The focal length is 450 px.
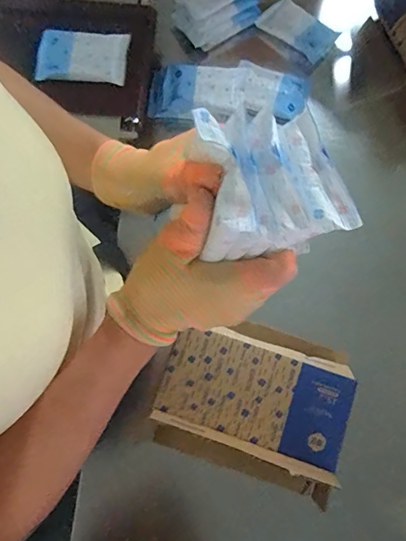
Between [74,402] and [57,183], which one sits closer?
[57,183]

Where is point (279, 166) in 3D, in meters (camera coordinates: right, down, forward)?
(0.045, -0.061, 0.264)

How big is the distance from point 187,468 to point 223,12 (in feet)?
2.76

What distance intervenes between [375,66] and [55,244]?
809 mm

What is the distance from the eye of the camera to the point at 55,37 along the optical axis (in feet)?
2.20

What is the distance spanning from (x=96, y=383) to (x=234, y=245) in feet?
0.48

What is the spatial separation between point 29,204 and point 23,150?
0.110 ft

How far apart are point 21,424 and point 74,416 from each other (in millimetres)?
35

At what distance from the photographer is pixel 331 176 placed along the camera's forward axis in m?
0.27

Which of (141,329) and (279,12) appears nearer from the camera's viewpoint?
(141,329)

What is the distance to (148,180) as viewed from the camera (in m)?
0.30

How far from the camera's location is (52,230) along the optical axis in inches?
10.16

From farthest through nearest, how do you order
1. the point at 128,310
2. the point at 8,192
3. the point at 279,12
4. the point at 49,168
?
the point at 279,12, the point at 128,310, the point at 49,168, the point at 8,192

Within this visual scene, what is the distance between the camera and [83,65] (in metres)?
0.67

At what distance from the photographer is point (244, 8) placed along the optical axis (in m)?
0.76

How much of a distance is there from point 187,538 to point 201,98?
77.7 cm

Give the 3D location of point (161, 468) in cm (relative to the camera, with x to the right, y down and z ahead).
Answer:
(-8.4, 39.5, 87.8)

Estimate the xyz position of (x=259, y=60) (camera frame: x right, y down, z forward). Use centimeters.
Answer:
(9.9, -36.7, 79.1)

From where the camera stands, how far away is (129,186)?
314mm

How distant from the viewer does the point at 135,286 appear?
12.03 inches

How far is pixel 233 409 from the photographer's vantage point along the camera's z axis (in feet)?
1.84

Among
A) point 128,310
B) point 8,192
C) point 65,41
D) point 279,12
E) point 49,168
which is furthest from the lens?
point 279,12

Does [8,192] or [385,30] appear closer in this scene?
[8,192]
